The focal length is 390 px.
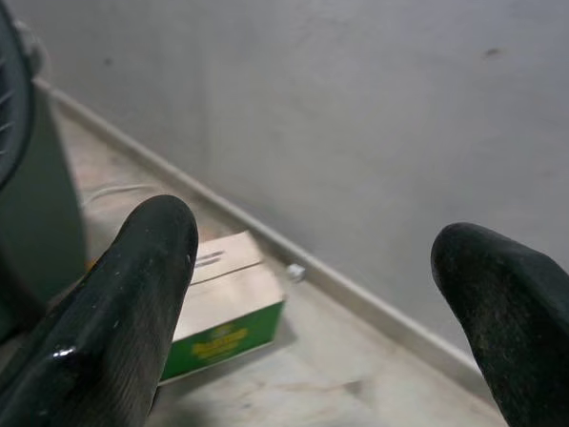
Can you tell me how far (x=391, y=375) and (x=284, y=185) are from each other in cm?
48.0

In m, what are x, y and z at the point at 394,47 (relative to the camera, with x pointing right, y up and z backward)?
(0.165, 0.250, -0.576)

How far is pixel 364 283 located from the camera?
883mm

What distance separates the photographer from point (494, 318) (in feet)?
0.244

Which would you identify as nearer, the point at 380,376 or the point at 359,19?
the point at 359,19

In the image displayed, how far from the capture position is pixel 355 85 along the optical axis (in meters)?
0.644

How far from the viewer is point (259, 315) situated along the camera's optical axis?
77.0 cm

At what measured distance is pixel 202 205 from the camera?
1084 millimetres

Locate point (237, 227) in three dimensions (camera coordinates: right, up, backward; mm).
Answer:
(-122, -37, -1037)

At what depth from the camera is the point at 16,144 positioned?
0.279 m

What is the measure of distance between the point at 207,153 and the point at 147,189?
0.277 meters

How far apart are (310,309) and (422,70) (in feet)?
1.936

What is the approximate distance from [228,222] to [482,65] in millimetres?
714

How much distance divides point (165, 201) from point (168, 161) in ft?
3.428

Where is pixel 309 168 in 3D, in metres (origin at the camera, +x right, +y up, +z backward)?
(0.052, 0.094, -0.805)

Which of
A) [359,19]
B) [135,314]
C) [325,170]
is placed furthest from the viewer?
[325,170]

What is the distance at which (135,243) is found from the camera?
7.5cm

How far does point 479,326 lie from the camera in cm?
7.9

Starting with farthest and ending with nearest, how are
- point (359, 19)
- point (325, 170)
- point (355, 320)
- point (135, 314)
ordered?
1. point (355, 320)
2. point (325, 170)
3. point (359, 19)
4. point (135, 314)

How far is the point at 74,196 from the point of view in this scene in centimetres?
79.2

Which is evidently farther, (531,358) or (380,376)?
(380,376)

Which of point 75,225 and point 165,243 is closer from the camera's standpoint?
point 165,243

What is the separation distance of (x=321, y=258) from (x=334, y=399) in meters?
0.304
